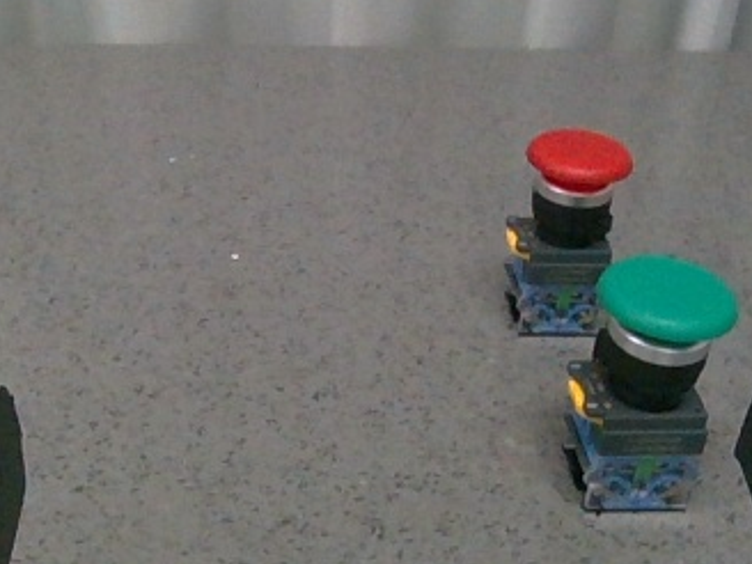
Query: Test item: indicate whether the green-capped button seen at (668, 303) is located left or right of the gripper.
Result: right
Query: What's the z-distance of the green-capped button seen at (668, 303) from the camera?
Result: 258 millimeters
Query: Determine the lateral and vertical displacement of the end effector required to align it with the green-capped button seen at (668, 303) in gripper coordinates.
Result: 100 millimeters to the right, 82 millimeters down
